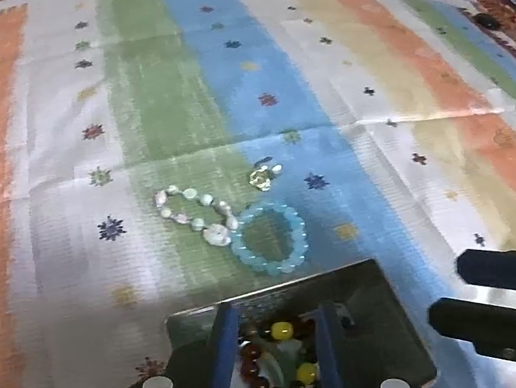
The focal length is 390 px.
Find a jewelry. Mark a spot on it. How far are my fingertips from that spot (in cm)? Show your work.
Where the fingertips would meet: pixel (275, 322), depth ≈ 13.1 cm
Jewelry: pixel (299, 238), depth ≈ 32.3 cm
Forward = object depth - fingertip depth = 32.3 - 13.1 = 19.2 cm
Right of the fingertips ≈ 1.9 cm
Down from the fingertips ≈ -2.0 cm
Total distance = sqrt(forward^2 + right^2 + down^2) = sqrt(19.2^2 + 1.9^2 + (-2.0)^2) = 19.4 cm
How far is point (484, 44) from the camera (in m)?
0.706
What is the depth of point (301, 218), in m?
0.336
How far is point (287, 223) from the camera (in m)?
0.329
